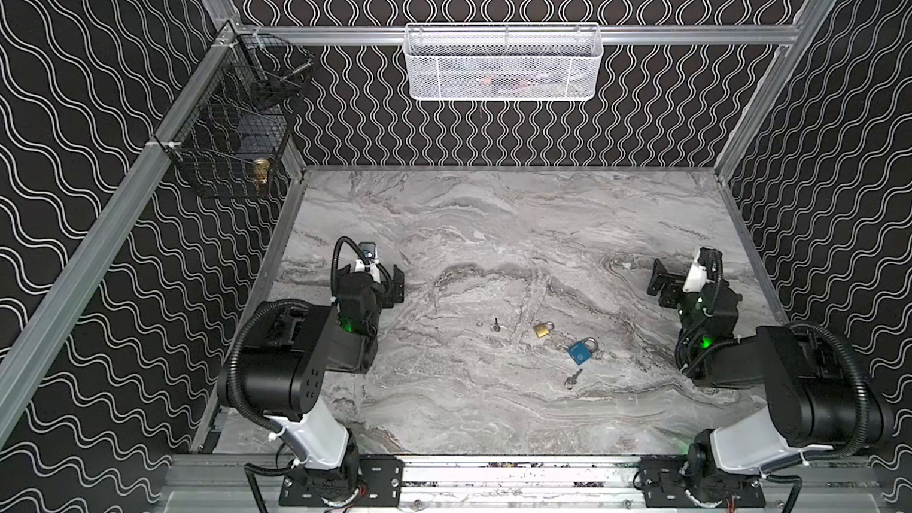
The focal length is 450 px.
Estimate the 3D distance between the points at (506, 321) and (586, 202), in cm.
39.4
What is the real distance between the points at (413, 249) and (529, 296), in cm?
29.6
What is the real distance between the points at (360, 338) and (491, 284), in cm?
36.6
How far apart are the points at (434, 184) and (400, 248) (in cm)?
22.1
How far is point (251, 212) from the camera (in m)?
1.03
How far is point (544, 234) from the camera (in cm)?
108.8
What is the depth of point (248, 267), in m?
1.03
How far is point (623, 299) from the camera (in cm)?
98.4
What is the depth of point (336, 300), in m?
0.74
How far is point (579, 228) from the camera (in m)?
1.10
